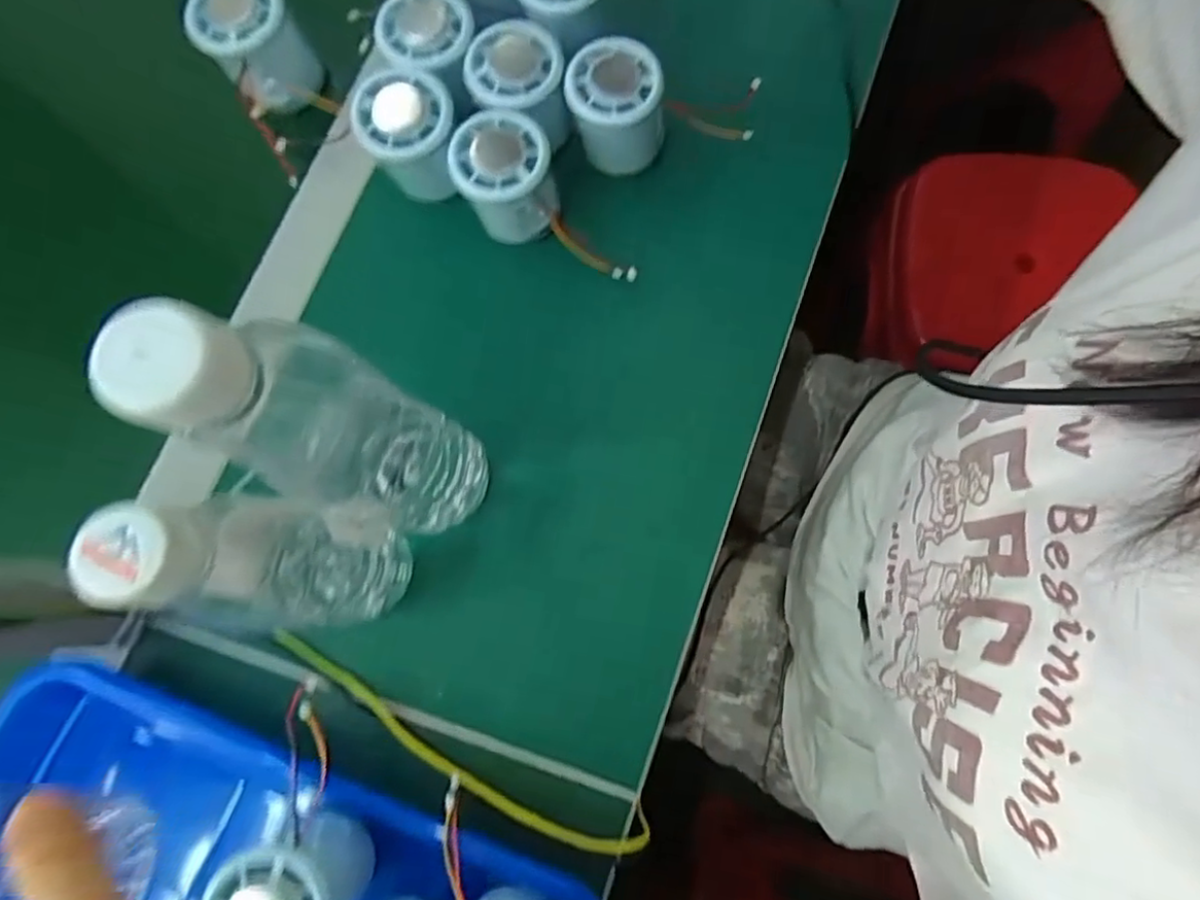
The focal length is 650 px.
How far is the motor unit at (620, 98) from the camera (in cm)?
40.7
